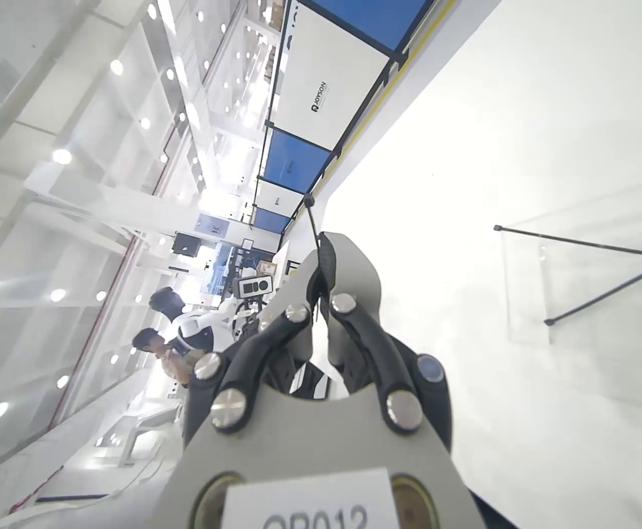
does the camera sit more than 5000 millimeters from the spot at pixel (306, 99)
No

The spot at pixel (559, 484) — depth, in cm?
14.3 centimeters

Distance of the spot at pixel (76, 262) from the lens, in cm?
351.9 centimeters

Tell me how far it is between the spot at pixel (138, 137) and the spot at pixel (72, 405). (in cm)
428.6 centimeters

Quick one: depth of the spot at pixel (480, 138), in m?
0.267 meters

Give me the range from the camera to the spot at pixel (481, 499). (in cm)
18.4 centimeters

